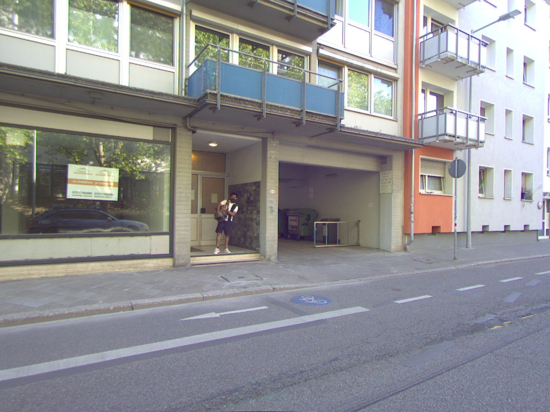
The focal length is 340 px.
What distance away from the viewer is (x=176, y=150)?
8.16m

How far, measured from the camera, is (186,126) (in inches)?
320

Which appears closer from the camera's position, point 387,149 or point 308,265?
point 308,265

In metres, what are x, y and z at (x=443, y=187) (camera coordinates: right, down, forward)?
(6.91, -0.74, 14.23)

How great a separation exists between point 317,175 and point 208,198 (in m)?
6.47

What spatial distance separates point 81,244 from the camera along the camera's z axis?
23.4 feet

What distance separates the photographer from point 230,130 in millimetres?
8981

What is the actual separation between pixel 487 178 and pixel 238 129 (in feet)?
41.3

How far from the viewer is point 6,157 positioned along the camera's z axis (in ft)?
34.2

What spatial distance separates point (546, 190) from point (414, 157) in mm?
10738

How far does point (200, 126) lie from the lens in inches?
337

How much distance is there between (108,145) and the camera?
28.3 ft

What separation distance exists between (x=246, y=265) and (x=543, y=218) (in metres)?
19.5

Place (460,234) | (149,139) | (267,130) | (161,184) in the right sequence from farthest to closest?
(460,234) > (267,130) > (161,184) > (149,139)

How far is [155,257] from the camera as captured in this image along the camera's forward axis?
7.97 metres

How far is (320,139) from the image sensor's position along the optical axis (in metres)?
10.5

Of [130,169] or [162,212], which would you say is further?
[130,169]

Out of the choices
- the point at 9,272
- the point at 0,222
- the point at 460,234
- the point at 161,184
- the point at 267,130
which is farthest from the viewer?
the point at 460,234

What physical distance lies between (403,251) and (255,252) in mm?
5578

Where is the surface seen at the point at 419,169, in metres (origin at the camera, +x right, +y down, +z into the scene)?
(5.60, -1.38, 13.44)

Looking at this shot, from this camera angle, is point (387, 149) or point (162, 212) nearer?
point (162, 212)

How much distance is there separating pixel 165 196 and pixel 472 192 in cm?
1295

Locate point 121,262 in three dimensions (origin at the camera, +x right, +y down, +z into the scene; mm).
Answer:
(-3501, 1243, 7585)
